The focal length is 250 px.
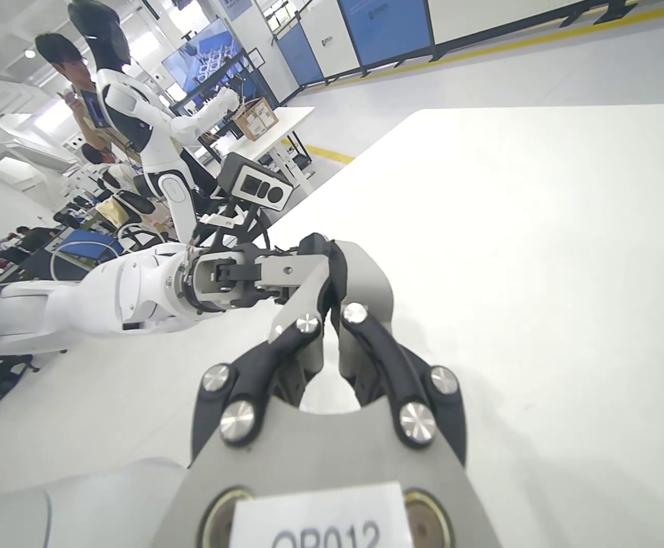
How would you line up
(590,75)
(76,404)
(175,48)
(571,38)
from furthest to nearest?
1. (175,48)
2. (76,404)
3. (571,38)
4. (590,75)

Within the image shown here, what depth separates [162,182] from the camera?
143.7 centimetres

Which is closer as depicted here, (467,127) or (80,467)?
(467,127)

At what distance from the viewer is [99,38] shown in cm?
113.9

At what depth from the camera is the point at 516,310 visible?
0.783ft

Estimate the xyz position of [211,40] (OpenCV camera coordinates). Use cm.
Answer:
(-192.2, -348.4, 364.9)

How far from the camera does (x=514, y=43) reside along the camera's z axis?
1.991 m

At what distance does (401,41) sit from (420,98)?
1.308m

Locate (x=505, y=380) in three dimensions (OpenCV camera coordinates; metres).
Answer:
(0.154, 0.107, 0.210)

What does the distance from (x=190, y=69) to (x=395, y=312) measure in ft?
17.505

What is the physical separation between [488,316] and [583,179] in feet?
0.715

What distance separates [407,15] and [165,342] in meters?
4.124

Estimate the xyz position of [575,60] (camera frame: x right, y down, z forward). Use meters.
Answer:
(1.563, -1.295, 1.495)

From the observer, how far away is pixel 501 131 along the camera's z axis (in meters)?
0.416

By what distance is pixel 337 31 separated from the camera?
350.0cm

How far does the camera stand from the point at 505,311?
242mm

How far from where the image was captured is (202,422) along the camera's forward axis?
0.206 feet

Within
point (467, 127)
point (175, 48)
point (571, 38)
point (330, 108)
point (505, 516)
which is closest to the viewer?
point (505, 516)

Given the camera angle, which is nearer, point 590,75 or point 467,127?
point 467,127

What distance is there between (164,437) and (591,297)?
72.69 inches

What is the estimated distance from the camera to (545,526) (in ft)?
0.497

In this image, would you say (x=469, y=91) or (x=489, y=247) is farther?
(x=469, y=91)

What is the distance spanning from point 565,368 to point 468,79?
8.667ft
